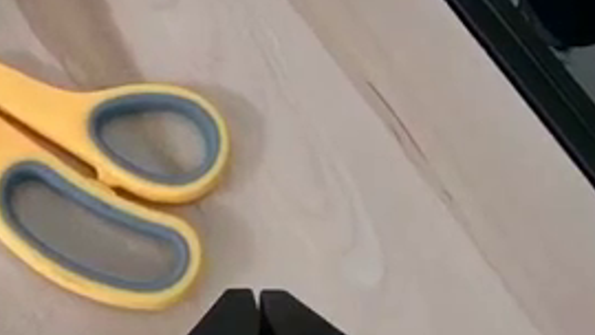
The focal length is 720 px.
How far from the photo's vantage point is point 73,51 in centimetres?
23.8

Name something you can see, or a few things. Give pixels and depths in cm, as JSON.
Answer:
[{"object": "scissors", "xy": [80, 175], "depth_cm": 22.1}]

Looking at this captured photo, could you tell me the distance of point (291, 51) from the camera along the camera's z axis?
0.847 ft

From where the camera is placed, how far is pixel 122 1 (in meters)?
0.248

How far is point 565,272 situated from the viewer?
26.0 centimetres

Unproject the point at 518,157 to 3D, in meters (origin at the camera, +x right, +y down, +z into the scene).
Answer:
(0.078, -0.003, 0.269)

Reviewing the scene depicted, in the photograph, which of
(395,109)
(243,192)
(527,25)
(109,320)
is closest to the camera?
(109,320)

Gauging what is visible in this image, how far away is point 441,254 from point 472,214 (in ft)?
0.062

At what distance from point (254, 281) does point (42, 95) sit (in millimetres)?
91

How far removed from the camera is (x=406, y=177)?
0.255m

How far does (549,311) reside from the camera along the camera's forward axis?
25.5 cm

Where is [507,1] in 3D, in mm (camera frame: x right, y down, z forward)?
(78, -63, 286)

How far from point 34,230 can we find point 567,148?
0.192m

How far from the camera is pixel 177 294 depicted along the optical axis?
21.4 centimetres

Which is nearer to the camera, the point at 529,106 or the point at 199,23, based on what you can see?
the point at 199,23

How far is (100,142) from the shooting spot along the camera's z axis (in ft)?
0.738

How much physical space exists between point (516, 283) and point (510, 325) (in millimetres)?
15
